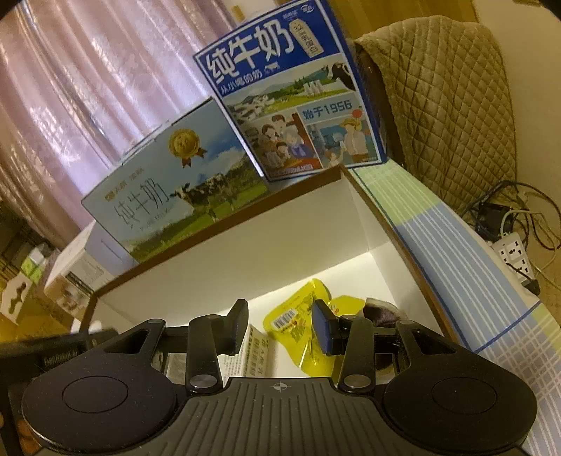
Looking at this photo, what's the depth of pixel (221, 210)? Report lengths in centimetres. Around 43.3 cm.
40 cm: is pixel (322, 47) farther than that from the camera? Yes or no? no
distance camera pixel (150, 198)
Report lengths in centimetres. 38.0 cm from the camera.
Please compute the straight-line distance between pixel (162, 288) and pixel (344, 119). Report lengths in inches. Estimated: 13.2 in.
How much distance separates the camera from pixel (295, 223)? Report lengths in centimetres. About 24.8 cm.
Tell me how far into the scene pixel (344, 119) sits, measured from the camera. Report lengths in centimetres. Its depth is about 34.7 cm.
